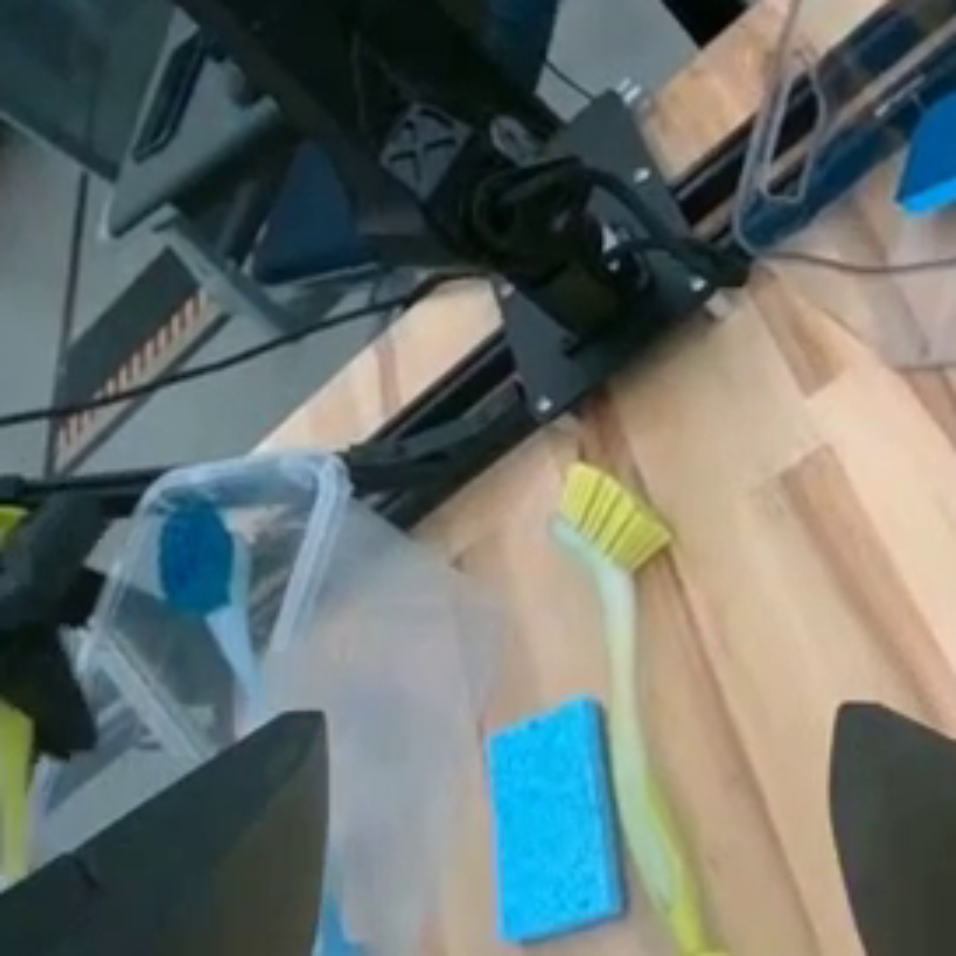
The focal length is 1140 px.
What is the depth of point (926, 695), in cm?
44.6
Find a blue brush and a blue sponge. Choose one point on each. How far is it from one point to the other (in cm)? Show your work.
Blue brush: pixel (197, 551), depth ≈ 62.3 cm
Blue sponge: pixel (548, 751), depth ≈ 54.6 cm
Offset in the image plane ≈ 21.0 cm
Depth offset = 62.3 − 54.6 = 7.7 cm
Total distance = √(offset in the image plane² + depth offset²) = √(21.0² + 7.7²) = 22.4 cm
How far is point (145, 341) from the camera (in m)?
3.287
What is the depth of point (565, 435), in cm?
65.1
